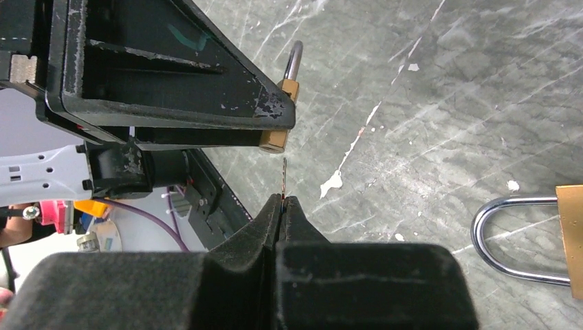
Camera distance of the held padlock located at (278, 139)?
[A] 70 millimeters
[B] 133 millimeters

B

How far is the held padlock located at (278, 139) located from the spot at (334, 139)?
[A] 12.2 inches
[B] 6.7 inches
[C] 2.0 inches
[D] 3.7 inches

B

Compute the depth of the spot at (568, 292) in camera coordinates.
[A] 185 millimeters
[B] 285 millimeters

A

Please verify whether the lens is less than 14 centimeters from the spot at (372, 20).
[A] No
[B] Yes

A

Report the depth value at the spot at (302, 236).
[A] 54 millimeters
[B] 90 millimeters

B

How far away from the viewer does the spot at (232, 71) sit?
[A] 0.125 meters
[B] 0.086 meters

A

